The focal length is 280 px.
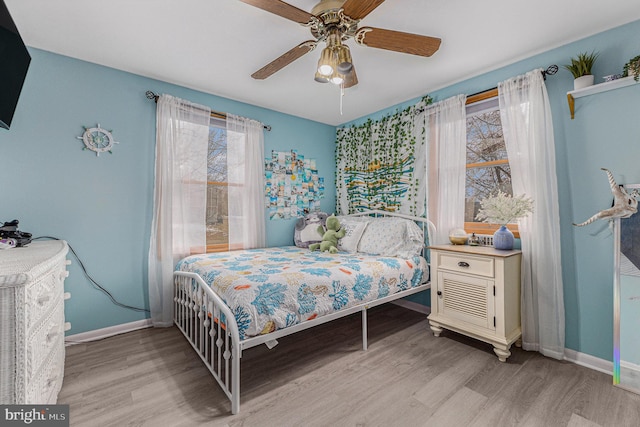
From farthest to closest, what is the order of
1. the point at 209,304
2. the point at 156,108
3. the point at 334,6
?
the point at 156,108 > the point at 209,304 > the point at 334,6

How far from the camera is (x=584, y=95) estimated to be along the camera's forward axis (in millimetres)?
2096

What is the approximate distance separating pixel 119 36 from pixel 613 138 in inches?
146

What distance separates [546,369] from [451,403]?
0.94 meters

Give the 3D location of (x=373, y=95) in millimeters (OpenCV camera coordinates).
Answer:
(618, -1362, 3232)

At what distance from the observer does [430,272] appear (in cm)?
273

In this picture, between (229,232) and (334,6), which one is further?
(229,232)

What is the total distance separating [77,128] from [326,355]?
9.48 feet

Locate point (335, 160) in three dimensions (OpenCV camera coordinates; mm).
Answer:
(240, -822, 4340)

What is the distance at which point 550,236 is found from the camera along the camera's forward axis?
2.20 meters

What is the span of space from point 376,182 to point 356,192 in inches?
15.4

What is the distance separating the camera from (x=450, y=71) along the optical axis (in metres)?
2.67

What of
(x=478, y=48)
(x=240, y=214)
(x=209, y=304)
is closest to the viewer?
(x=209, y=304)

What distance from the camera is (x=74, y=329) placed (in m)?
2.42

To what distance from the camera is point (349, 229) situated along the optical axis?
3324mm

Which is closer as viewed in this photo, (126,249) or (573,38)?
(573,38)

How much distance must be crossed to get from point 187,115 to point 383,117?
234 centimetres

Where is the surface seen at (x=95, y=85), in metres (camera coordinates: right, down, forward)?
(-2.02, -1.15, 2.52)

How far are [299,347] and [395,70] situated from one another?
8.74 ft

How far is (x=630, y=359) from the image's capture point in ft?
5.99

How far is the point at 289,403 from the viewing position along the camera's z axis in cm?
169

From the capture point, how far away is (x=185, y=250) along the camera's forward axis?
9.61 feet
